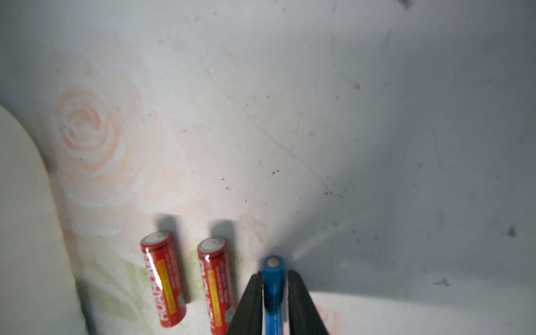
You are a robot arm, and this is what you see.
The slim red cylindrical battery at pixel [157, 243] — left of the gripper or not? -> Yes.
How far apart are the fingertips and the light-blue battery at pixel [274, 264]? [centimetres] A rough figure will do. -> About 1 centimetre.
